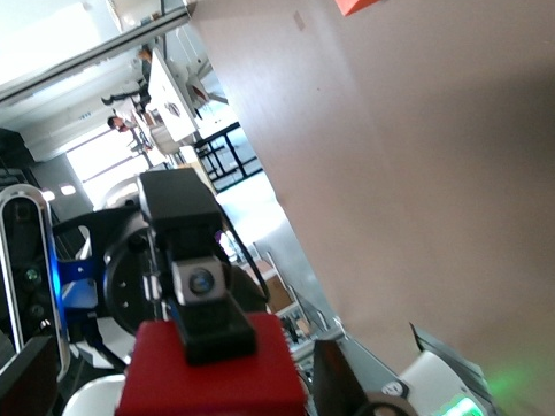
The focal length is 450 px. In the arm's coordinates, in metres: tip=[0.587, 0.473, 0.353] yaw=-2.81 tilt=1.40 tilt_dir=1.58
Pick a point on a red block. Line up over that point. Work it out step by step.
Red block: at (210, 394)
Going straight down, the gripper lands at: (236, 324)
Error right in the picture ≈ 0.014 m (measured parallel to the ground, though from here the point appears left of the landing spot)
Error up in the picture ≈ 0.024 m (measured parallel to the ground, though from here the point appears below the landing spot)
Picture right, in the arm's axes = (cos(yaw), sin(yaw)) = (cos(-2.81), sin(-2.81)) = (-0.946, -0.326)
Picture up, in the arm's axes = (-sin(yaw), cos(yaw)) = (0.326, -0.946)
Move = error right × picture right + error up × picture up = 0.014 × (-0.946, -0.326) + 0.024 × (0.326, -0.946) = (-0.005, -0.027) m
Target = tip + move = (0.587, 0.473) + (-0.005, -0.027) = (0.582, 0.446) m
Length of the move = √((-0.005)² + (-0.027)²) = 0.027 m
Lined up already (within 0.02 m)? 0.027 ≥ 0.02, so no
